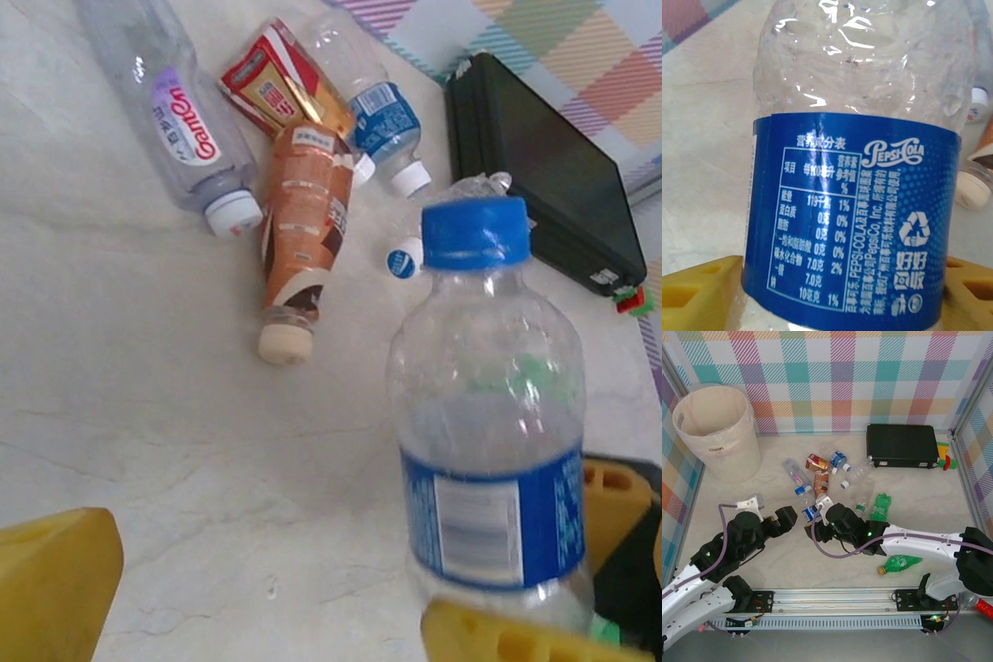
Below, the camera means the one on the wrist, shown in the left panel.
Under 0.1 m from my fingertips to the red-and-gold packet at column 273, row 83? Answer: No
